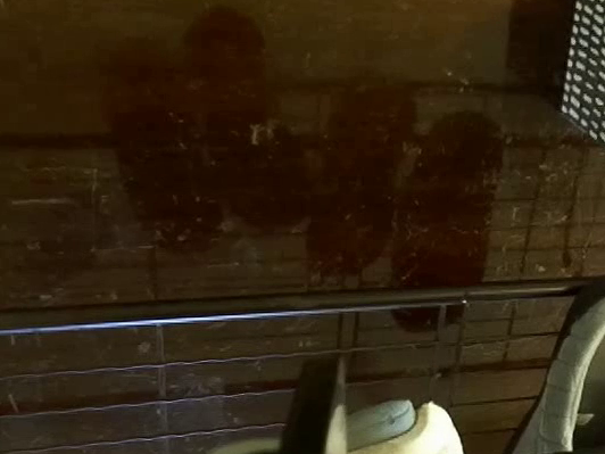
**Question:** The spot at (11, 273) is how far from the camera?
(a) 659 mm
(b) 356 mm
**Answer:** a

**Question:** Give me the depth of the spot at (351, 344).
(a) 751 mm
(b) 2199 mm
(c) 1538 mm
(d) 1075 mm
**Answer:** a

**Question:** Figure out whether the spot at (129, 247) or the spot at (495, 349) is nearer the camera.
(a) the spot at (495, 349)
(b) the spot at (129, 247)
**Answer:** b

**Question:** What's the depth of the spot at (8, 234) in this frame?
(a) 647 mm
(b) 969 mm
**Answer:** a

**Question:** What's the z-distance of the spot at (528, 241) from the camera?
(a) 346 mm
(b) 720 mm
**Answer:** b

